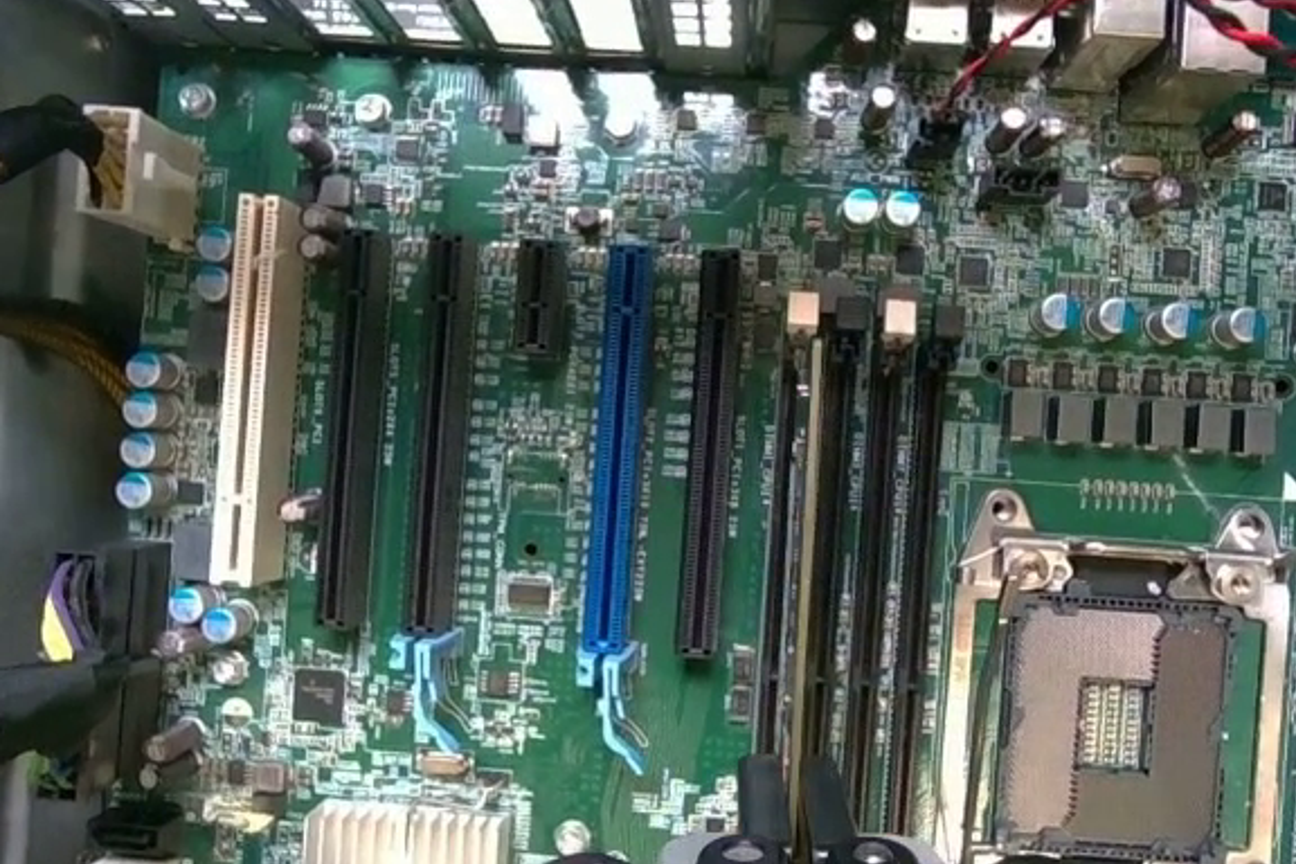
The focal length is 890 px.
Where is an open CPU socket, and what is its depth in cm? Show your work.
Position in the image: (1114, 718)
Endpoints: (946, 697), (1280, 719)
Size in pixels = sqrt((1280 - 946)**2 + (719 - 697)**2) = 335 px
Real size ~ 7.6 cm
Depth = focal length * real size / size in pixels = 890 * 7.6 / 335 = 20.2 cm
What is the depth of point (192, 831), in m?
0.206
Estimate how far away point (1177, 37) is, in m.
0.174
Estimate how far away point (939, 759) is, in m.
0.201
